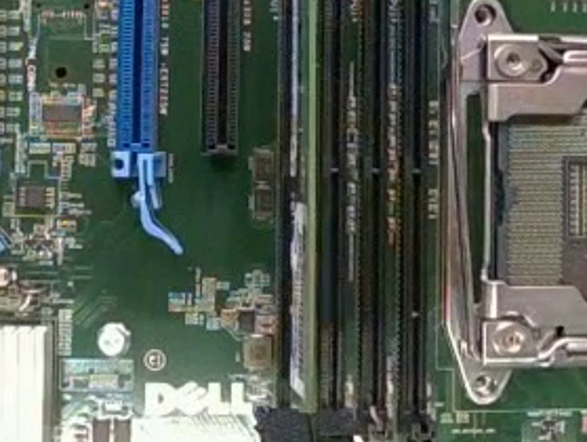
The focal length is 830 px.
[request] How far is the spot at (78, 222) from me, looking through this camera? Tell me briefly.
[reply] The spot at (78, 222) is at a depth of 20.7 centimeters.
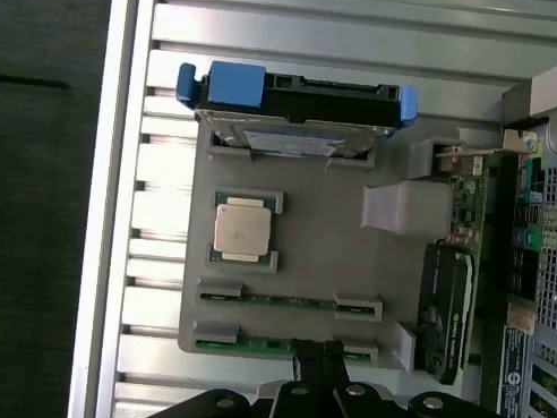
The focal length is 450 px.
[request] How far is the spot at (0, 377) from me, looking through this camera? Tell me briefly.
[reply] The spot at (0, 377) is at a depth of 124.3 centimeters.
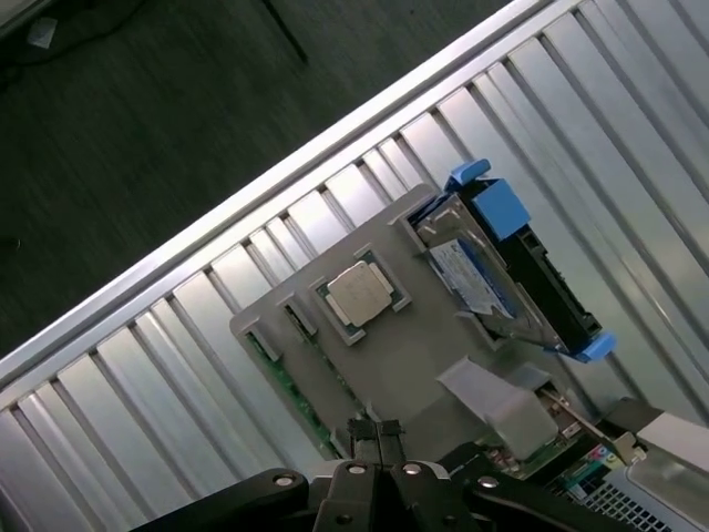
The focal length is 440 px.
[request] How far is the spot at (372, 513) from me, looking through this camera? Tell me briefly.
[reply] The spot at (372, 513) is at a depth of 8.5 centimeters.
